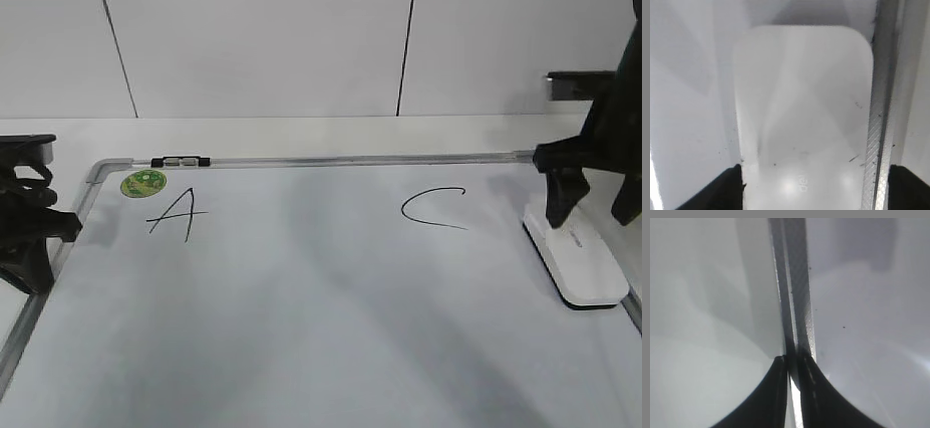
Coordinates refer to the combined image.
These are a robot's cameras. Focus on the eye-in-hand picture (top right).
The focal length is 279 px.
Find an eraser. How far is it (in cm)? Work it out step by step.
Pixel: (804, 154)
Edge pixels: (740, 141), (865, 141)
Size in the image = 865 - 740 = 125 px
Real size ≈ 5.9 cm
Depth = focal length × real size / size in the image = 279 × 5.9 / 125 = 13.2 cm
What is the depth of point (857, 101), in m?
0.123
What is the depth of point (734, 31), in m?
0.138
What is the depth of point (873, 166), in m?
0.170
